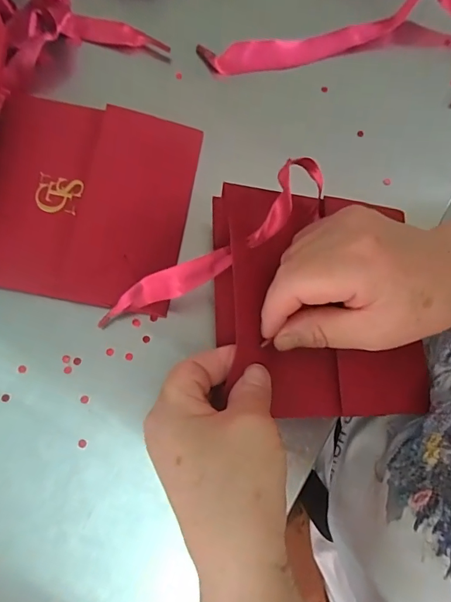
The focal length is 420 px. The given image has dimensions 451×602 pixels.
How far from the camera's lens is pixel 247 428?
192 millimetres

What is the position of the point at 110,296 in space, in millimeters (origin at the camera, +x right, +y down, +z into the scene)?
(-76, -3, 275)

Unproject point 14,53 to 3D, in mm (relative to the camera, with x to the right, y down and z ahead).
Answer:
(-154, -180, 311)

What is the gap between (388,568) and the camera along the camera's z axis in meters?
0.212

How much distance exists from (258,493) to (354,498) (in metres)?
0.126

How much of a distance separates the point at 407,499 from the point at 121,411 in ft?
0.563

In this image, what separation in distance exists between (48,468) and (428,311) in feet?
0.778

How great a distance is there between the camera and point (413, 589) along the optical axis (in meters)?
0.189

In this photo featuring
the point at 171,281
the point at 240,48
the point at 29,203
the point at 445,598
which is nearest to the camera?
the point at 445,598

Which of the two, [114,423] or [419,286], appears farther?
[114,423]

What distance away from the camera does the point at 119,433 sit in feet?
0.854

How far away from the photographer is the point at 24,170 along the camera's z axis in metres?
0.292

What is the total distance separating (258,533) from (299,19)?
1.448 ft

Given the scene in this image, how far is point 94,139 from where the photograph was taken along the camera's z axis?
299 mm

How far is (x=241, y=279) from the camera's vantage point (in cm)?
25.1

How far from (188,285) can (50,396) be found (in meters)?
0.114

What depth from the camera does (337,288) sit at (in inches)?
8.10

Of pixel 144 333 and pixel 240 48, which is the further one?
pixel 240 48

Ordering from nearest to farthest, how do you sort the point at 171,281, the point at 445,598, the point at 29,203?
1. the point at 445,598
2. the point at 171,281
3. the point at 29,203

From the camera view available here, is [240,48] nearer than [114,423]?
No

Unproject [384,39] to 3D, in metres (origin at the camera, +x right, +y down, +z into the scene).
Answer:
(0.124, -0.204, 0.346)

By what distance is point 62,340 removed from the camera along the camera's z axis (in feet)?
0.898

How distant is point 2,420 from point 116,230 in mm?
142
